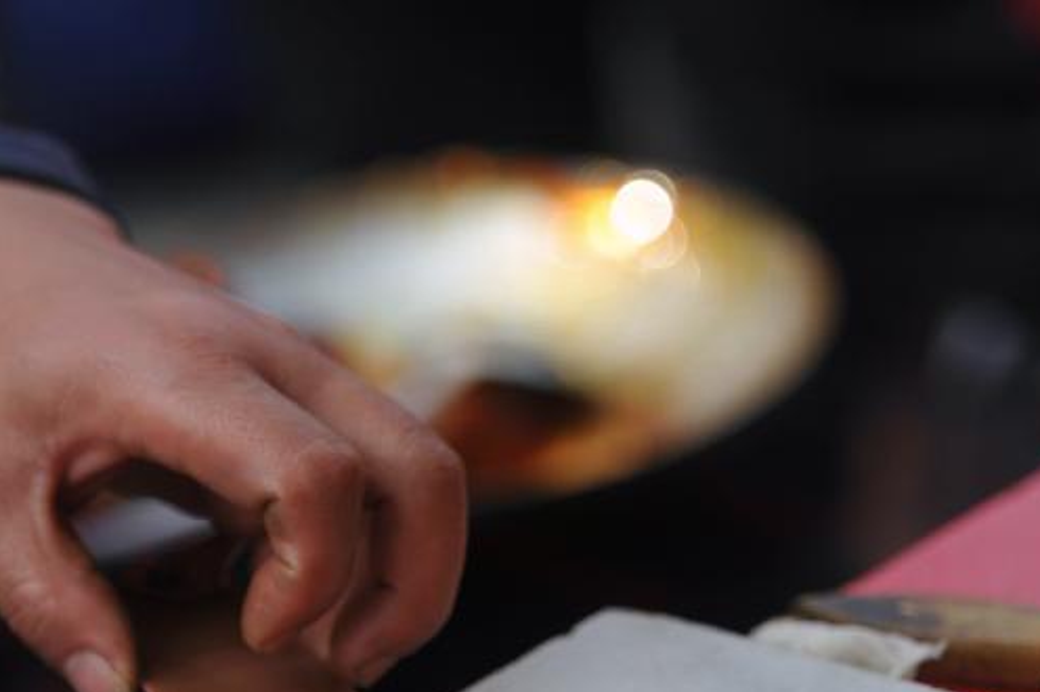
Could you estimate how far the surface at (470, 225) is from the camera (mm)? It's 1271 millimeters away.
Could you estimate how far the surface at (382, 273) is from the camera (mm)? It's 1255 millimeters away.
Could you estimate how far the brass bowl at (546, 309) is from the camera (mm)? It's 1206 millimeters away.
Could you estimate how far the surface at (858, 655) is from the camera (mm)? It's 686 millimeters away.
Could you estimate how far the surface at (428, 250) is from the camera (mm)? It's 1263 millimeters away.
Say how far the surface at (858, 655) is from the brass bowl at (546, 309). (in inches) Approximately 21 inches.
